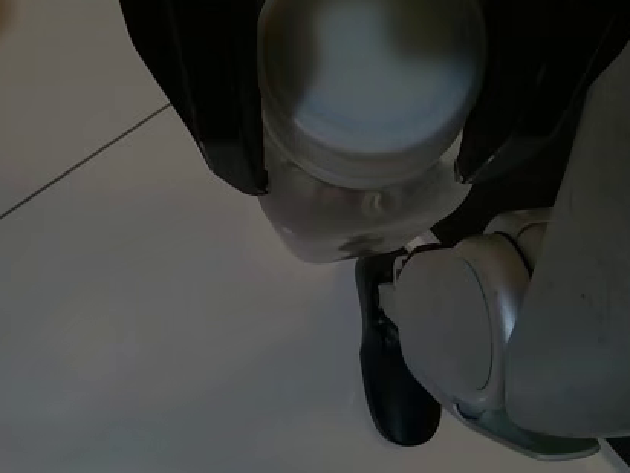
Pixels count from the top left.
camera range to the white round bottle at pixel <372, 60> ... 10 centimetres
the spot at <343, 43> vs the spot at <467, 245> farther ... the spot at <467, 245>
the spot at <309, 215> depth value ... 13 centimetres
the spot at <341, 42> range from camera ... 10 centimetres
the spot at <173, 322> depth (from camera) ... 57 centimetres
